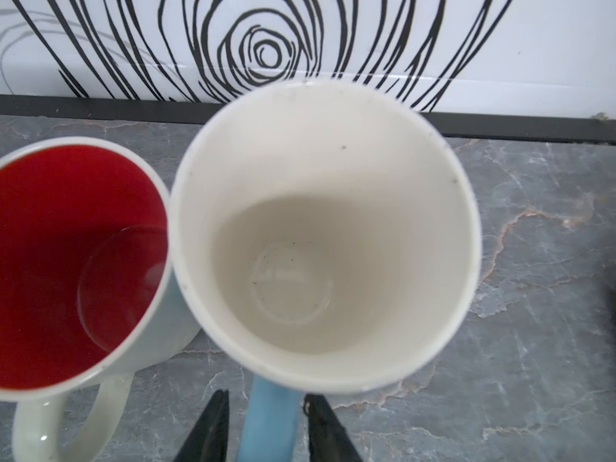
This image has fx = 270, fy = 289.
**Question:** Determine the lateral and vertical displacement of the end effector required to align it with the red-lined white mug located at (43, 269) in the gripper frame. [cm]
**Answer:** left: 10.7 cm / up: 2.0 cm

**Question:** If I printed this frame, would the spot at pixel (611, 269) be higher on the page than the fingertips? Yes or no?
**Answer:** yes

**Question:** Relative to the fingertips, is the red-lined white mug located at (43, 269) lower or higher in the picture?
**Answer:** higher

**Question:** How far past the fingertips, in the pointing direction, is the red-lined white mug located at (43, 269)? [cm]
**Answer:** 5.3 cm

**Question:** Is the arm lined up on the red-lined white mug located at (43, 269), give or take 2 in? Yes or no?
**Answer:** no

